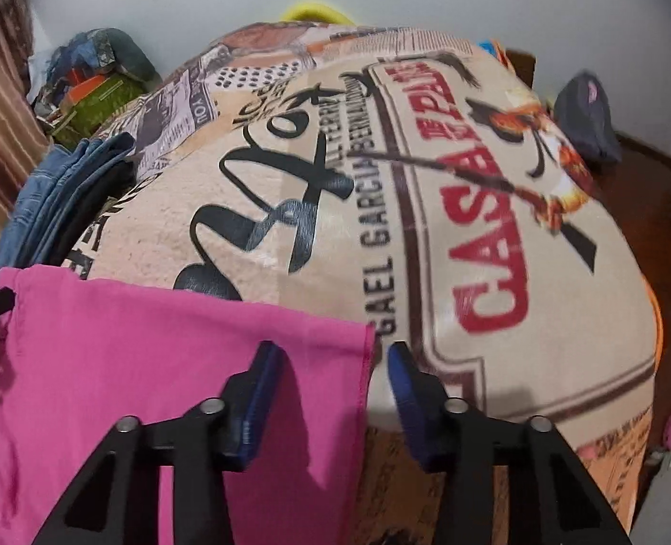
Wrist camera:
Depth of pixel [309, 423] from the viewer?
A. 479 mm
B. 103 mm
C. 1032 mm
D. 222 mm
B. 103 mm
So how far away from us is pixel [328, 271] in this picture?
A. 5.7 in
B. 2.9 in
A. 5.7 in
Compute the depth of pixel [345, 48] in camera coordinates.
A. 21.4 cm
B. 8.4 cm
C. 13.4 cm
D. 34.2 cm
D. 34.2 cm
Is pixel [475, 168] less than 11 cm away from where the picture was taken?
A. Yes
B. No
B. No
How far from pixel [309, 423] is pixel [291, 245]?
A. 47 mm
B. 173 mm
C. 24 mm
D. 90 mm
D. 90 mm
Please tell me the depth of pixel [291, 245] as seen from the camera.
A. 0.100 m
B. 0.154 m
B. 0.154 m
